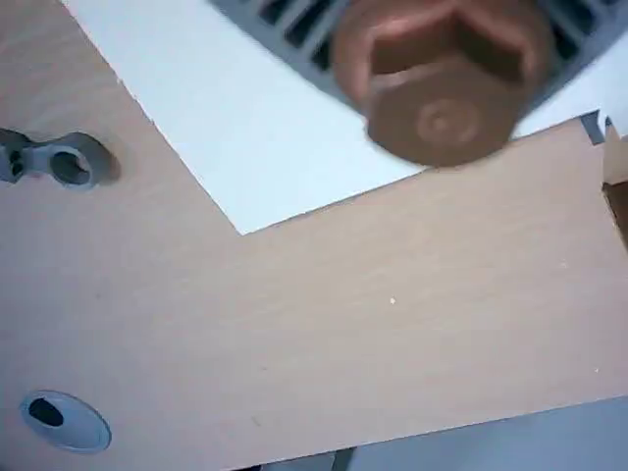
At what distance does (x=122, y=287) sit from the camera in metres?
0.279

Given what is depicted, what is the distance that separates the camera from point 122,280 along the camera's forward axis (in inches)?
10.93

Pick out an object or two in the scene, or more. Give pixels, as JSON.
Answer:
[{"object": "brown bolt", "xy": [443, 82]}]

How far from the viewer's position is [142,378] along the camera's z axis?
10.45 inches
